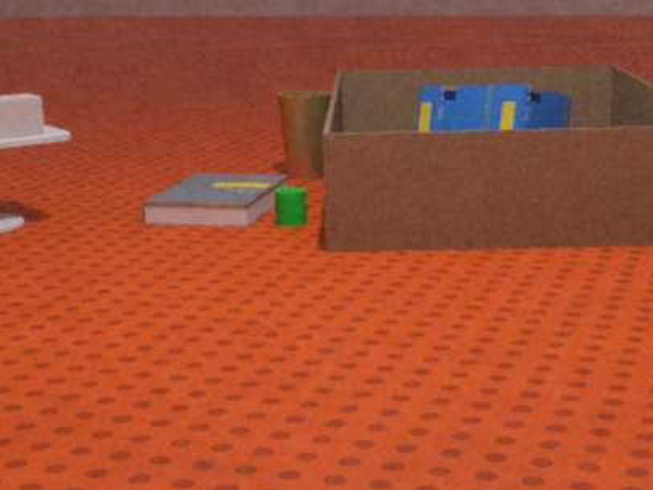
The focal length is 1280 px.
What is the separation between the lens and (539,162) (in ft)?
4.135

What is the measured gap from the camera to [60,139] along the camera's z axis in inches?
55.48

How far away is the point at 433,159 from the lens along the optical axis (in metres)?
1.263

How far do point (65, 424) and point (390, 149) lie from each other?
0.520 meters

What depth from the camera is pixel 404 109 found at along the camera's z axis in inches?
72.72

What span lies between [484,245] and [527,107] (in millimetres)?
179

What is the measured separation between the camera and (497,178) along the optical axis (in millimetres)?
1265

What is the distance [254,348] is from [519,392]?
0.221m

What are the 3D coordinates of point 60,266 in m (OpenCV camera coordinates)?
(-0.262, 0.021, 1.267)

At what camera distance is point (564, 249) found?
1.272m

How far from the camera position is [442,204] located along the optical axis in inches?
50.14

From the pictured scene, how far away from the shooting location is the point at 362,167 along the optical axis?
126.7cm

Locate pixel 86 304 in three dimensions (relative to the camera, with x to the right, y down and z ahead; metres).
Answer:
(-0.211, 0.053, 1.129)

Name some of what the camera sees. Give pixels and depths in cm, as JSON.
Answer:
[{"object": "bin", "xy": [492, 107], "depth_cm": 138.8}, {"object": "book", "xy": [214, 199], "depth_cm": 143.9}, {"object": "box", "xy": [8, 117], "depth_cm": 138.9}]
